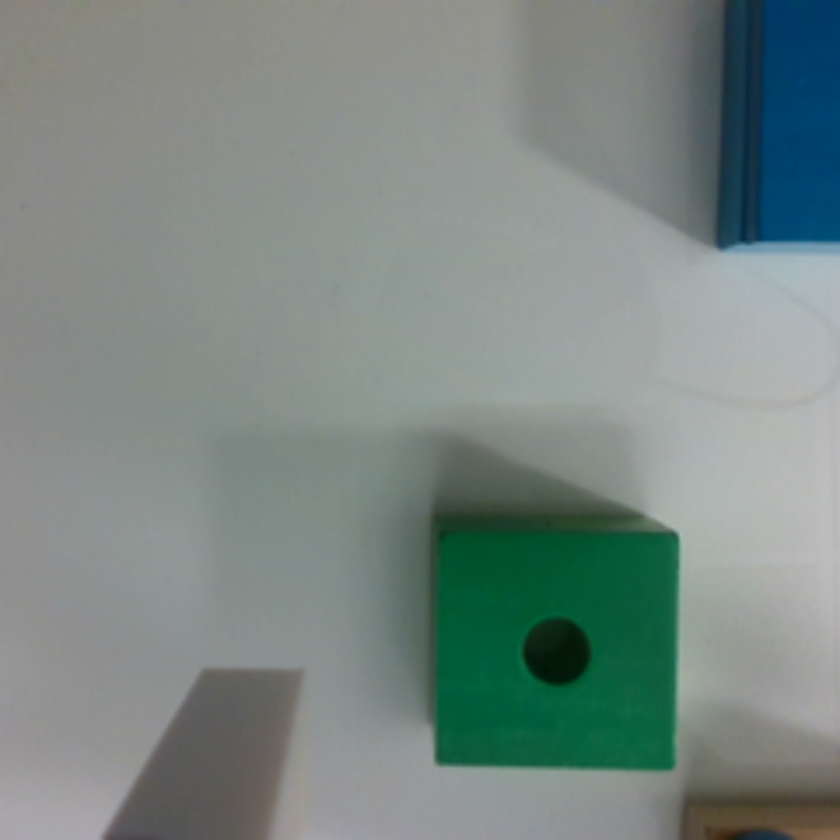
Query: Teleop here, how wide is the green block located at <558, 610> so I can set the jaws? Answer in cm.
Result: Close to 5.9 centimeters.
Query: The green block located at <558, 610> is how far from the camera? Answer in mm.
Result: Its depth is about 265 millimeters.
